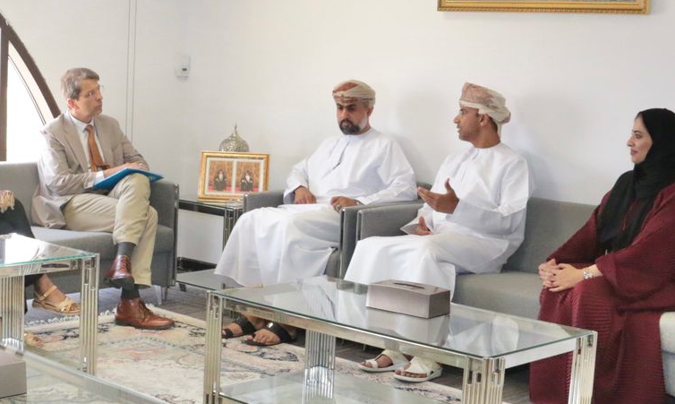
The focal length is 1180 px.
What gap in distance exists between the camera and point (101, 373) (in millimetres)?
5163

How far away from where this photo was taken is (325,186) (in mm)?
6662

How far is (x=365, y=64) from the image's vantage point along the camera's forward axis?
6.95m

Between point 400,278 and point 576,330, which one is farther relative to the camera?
point 400,278

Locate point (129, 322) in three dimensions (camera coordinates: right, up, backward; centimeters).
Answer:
(-108, -62, -608)

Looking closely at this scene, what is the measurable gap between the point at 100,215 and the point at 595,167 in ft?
8.48

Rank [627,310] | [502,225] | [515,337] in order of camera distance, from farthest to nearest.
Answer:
[502,225] → [627,310] → [515,337]

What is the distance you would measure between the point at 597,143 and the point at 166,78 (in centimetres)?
309

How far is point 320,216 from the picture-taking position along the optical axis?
618cm

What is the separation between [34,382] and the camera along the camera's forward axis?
3.34 meters

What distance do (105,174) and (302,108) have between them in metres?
1.40

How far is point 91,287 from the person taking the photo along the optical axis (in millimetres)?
5032

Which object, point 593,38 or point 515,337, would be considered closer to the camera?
point 515,337

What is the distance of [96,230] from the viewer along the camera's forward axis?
6.32m

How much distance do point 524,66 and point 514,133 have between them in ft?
1.14

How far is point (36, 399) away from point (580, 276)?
2670mm

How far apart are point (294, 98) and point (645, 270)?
293 centimetres

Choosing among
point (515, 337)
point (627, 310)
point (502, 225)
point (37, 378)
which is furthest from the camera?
point (502, 225)

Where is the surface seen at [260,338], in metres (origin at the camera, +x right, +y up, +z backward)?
(-0.38, -0.67, -5.82)

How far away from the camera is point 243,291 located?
466 cm

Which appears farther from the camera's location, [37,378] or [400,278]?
[400,278]

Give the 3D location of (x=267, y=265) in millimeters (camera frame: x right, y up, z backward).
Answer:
(-369, -333, -6176)

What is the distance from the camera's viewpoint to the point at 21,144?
7.35 meters
